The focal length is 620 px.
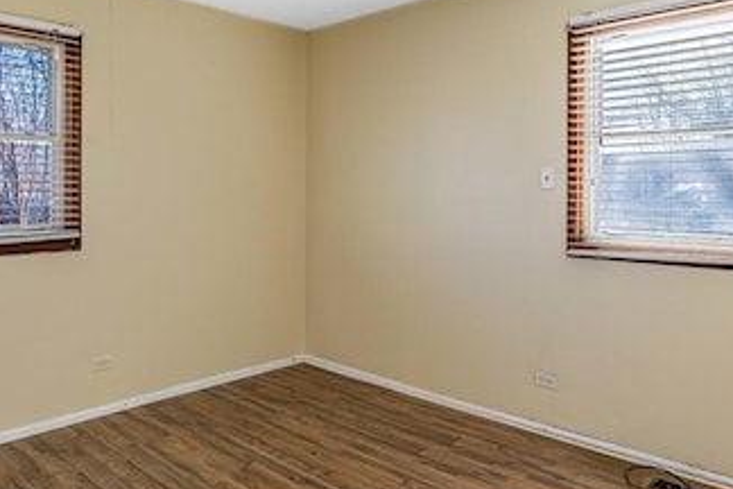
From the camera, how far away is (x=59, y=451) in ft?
10.3

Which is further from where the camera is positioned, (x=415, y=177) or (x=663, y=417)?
(x=415, y=177)

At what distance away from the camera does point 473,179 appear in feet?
11.9

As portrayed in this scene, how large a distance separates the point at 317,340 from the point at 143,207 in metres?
1.66

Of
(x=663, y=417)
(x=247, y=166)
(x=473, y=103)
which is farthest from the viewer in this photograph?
(x=247, y=166)

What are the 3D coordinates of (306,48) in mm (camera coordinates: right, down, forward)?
(-455, -1493, 4588)

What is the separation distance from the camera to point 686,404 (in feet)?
9.54

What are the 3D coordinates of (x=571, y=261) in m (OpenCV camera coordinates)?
(1.06, 0.08, 3.25)

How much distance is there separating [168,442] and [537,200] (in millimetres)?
2315

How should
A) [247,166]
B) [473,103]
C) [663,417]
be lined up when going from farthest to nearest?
[247,166]
[473,103]
[663,417]

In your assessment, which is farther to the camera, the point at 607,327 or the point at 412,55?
the point at 412,55

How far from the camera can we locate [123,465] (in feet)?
9.85

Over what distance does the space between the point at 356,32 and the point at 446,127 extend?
1.07 metres

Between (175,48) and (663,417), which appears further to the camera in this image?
(175,48)

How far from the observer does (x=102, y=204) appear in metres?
3.53

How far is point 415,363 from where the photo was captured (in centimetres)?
403

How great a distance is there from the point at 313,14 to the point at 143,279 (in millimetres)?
2084

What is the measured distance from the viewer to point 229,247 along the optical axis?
422cm

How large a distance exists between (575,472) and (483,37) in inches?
92.0

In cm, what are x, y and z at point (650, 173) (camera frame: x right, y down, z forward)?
(138, -36, 302)

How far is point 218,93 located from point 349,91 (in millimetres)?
905

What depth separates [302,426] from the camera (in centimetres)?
349

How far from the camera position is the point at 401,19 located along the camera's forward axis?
394 centimetres
